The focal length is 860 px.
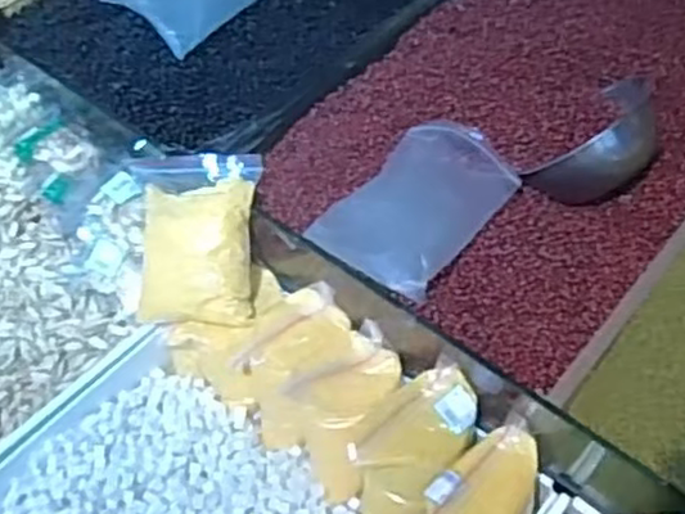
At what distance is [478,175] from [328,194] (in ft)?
0.508

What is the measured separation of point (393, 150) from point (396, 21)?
218 millimetres

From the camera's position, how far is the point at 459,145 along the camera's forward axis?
0.886 metres

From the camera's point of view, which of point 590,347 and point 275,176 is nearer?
point 590,347

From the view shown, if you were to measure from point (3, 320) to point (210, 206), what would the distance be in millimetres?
277

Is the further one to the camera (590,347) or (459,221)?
(459,221)

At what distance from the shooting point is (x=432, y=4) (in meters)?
1.055

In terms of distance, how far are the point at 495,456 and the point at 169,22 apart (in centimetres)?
58.5

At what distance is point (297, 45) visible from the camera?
99.7cm

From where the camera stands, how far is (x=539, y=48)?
3.125 feet

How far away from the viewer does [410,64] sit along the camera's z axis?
988 millimetres

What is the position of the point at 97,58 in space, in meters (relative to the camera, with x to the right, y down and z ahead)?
(-0.282, -0.228, 0.992)

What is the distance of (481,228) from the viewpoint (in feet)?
2.744

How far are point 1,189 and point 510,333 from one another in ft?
2.051

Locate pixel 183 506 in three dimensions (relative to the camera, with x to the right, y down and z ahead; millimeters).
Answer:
(-148, 232, 800)

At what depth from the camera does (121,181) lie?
0.933 metres

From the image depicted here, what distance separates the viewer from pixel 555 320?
0.794m

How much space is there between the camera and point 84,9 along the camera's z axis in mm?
1034

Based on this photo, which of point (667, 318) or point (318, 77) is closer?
point (667, 318)

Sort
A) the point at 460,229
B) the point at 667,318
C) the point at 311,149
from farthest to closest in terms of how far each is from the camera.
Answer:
the point at 311,149
the point at 460,229
the point at 667,318

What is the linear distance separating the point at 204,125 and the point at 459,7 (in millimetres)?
356

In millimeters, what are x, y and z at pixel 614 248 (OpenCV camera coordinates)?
(269, -8, 845)

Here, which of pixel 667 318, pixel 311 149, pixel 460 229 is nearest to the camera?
pixel 667 318
